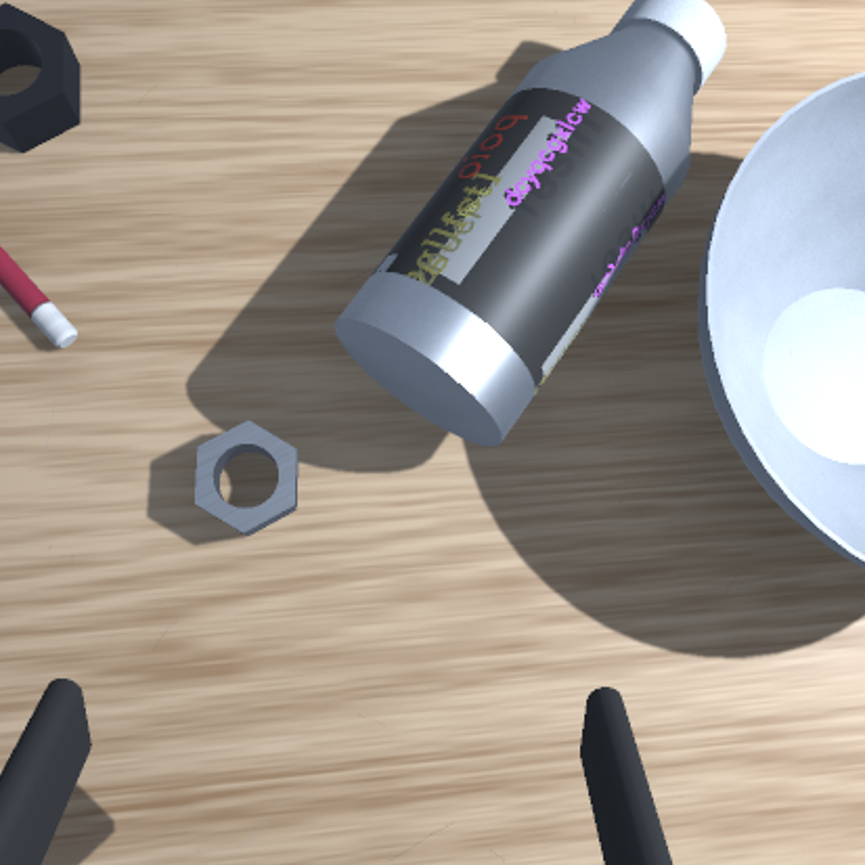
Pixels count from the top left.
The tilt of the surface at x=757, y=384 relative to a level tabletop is 39°.
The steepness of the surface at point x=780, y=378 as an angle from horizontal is 0°.
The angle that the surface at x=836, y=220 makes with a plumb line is 46°.
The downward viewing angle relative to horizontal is 78°.
